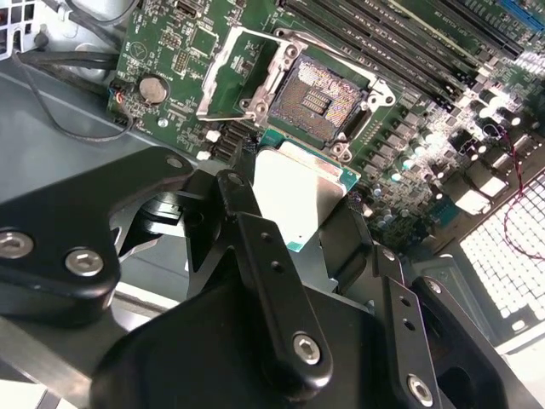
Let me know the depth of the point at <101, 233>.
Options: 0.122 metres | 0.071 metres
0.071 metres
What distance separates the point at <440, 332> from the camera?
Options: 0.185 metres | 0.104 metres | 0.058 metres | 0.331 metres
0.104 metres
How far is it from the point at <448, 99> over to the point at <414, 146>?
Options: 0.019 metres | 0.199 metres | 0.092 metres | 0.042 metres
0.042 metres
the point at <209, 58> further from lens than the point at <347, 244>
Options: Yes | No
Yes
the depth at the point at <414, 146>?
Options: 0.270 metres | 0.173 metres
0.270 metres
Tell me how far it is between the point at <440, 332> and the point at <338, 77>.
Options: 0.192 metres | 0.354 metres
0.192 metres
